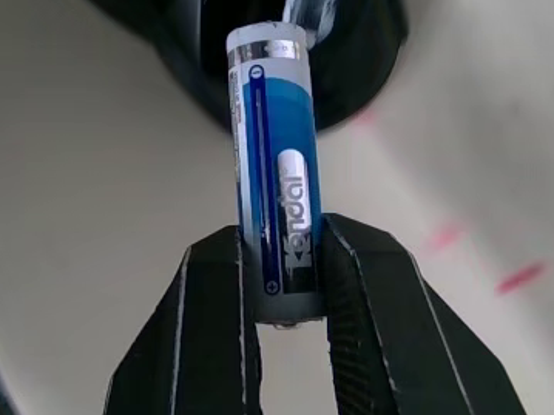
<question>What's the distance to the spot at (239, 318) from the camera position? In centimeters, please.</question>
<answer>7.1 centimeters</answer>
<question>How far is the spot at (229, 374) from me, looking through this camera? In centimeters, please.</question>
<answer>6.3 centimeters</answer>
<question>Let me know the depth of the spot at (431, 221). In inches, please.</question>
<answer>6.0 inches</answer>
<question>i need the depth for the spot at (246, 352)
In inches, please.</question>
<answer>2.6 inches</answer>
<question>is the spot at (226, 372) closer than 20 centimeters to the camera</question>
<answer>yes</answer>
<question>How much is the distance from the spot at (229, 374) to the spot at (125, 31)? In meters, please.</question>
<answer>0.126 meters</answer>
